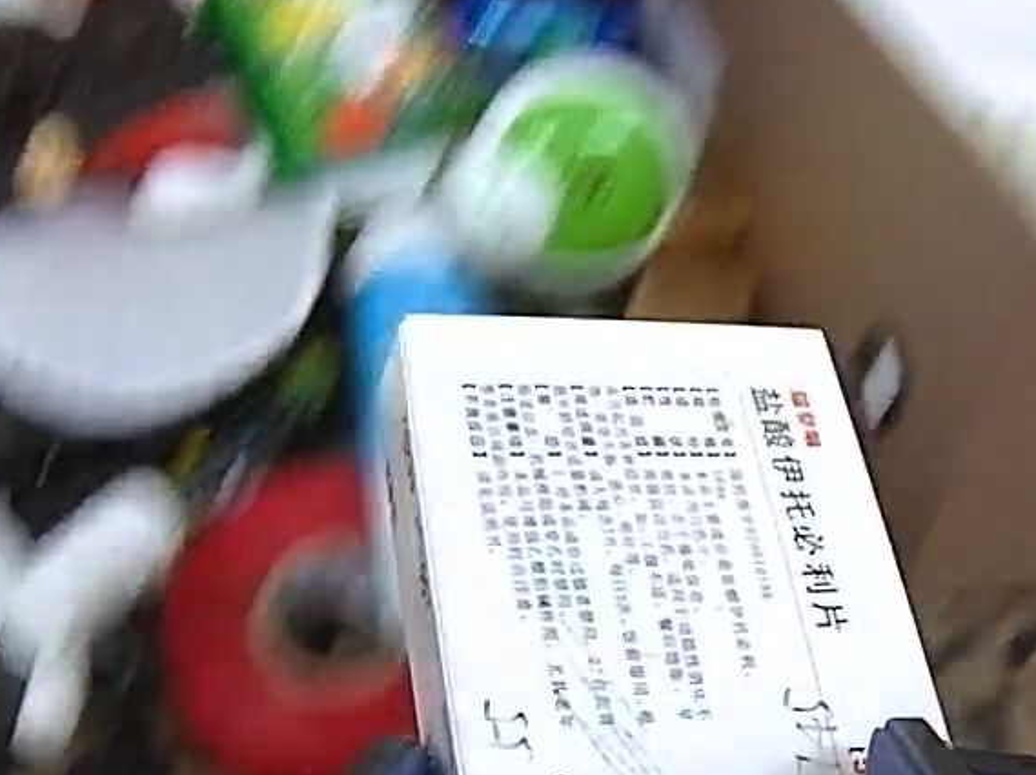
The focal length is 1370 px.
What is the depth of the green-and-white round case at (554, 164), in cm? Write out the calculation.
Real size ≈ 6.1 cm
Edge pixels: (484, 115), (661, 240)
Size in the image = √((661 − 484)² + (240 − 115)²) = 217 px
Distance = focal length × real size / size in the image = 1370 × 6.1 / 217 = 38.5 cm
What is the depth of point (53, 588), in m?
0.231
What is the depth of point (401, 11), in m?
0.361
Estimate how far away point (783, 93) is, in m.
0.373
